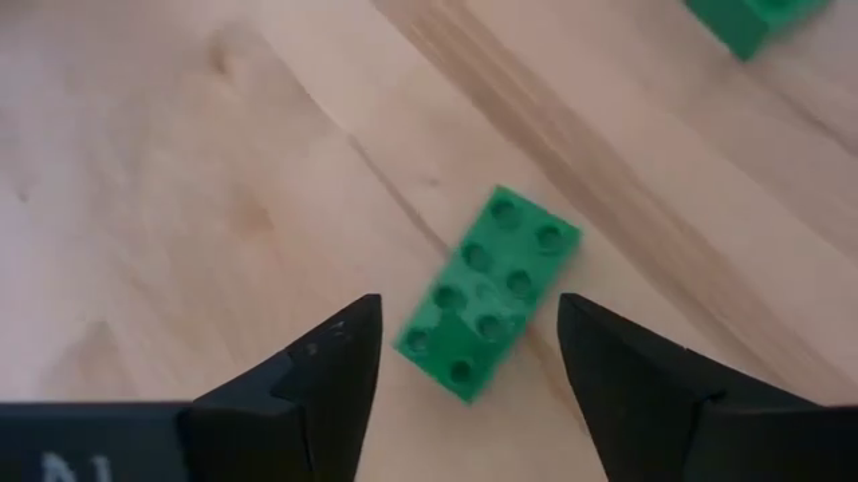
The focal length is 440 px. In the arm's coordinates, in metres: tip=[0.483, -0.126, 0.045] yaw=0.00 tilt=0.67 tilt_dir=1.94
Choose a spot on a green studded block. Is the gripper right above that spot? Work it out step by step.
Green studded block: at (492, 295)
Where the gripper would land: (487, 328)
Error right in the image: about 0.002 m
Error up in the image: about 0.010 m
Image right, in the arm's axes = (cos(yaw), sin(yaw)) = (cos(0.00), sin(0.00)) = (1.000, 0.000)
Image up, in the arm's axes = (-sin(yaw), cos(yaw)) = (0.000, 1.000)
Move = error right * image right + error up * image up = 0.002 * (1.000, 0.000) + 0.010 * (0.000, 1.000) = (0.002, 0.010) m
New position = tip + move = (0.483, -0.126) + (0.002, 0.010) = (0.485, -0.116) m
Distance to move = sqrt(0.002^2 + 0.010^2) = 0.010 m
Lined up (within 0.02 m)? 0.010 < 0.02, so yes
